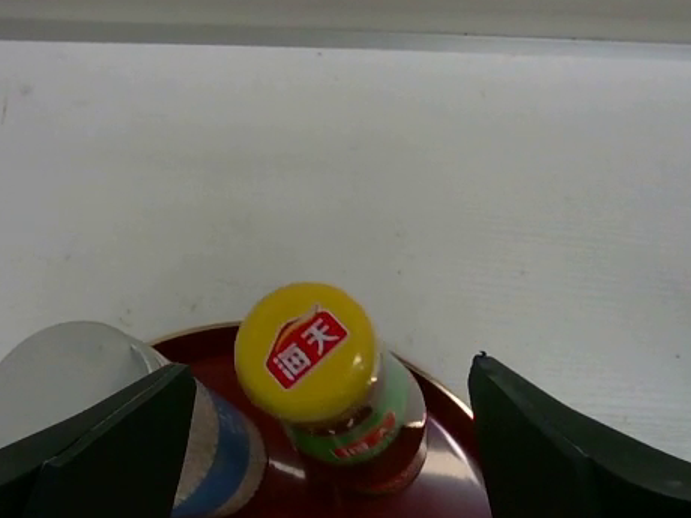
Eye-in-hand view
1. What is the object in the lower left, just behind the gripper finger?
It is a container with a pale round lid and a blue band on its side.
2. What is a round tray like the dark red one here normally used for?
It is normally used for holding or carrying items together.
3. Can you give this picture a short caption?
Yellow-capped jar between gripper fingers
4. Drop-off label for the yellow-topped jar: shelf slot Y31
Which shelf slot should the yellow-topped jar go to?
It should go to shelf slot Y31.
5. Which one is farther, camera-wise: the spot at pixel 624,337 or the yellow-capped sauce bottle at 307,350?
spot at pixel 624,337
